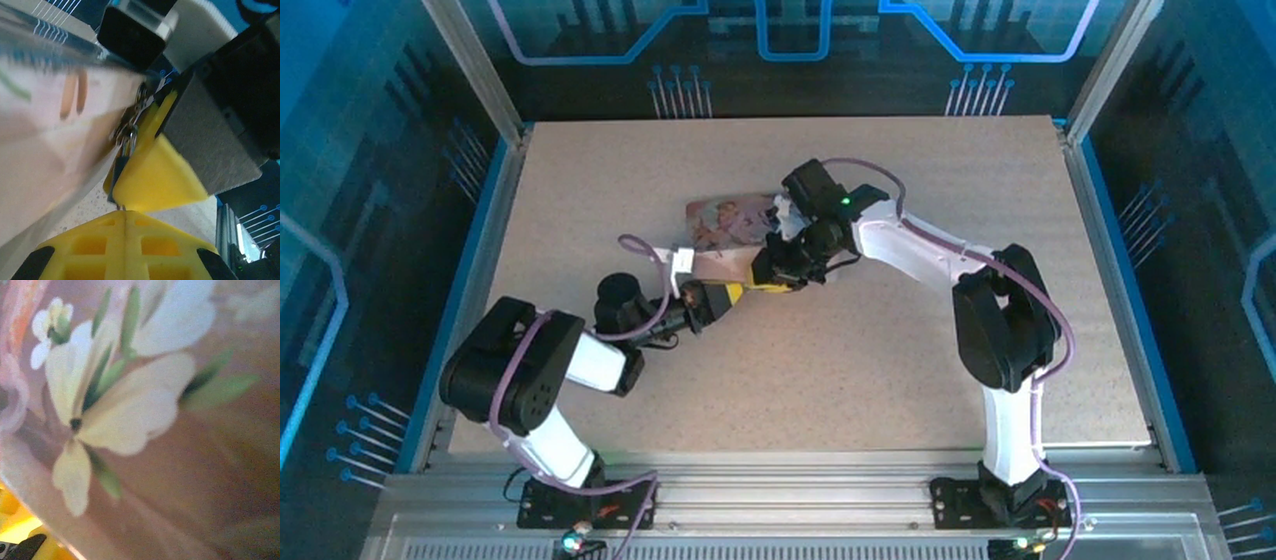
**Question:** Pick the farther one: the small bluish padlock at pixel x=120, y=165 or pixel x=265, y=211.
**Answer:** pixel x=265, y=211

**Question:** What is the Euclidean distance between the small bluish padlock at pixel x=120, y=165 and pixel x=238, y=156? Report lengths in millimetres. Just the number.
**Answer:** 57

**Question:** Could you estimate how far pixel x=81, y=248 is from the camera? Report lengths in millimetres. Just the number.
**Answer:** 71

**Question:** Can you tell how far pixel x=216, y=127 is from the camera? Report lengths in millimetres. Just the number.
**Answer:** 109

